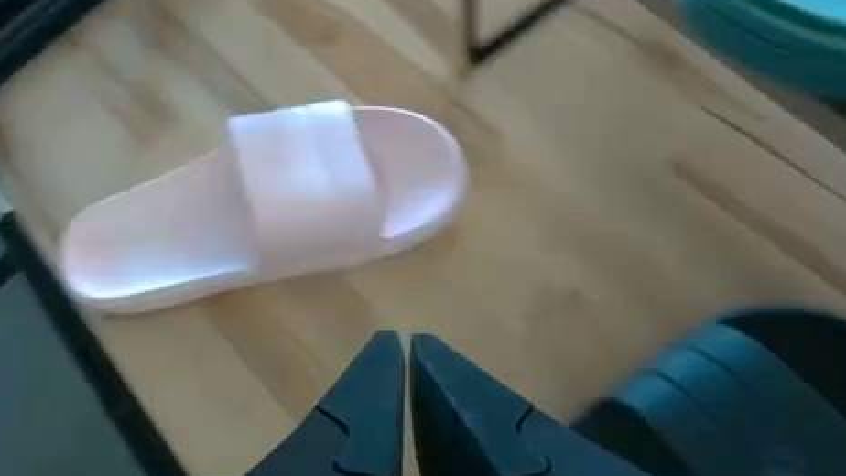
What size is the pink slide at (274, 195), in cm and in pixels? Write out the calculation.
Physical size ≈ 25.3 cm
Edges: (63, 242), (462, 155)
Size in pixels = √((462 − 63)² + (242 − 155)²) = 408 px
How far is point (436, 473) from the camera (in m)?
0.085
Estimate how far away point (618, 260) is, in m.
0.333
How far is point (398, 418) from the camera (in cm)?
7.3
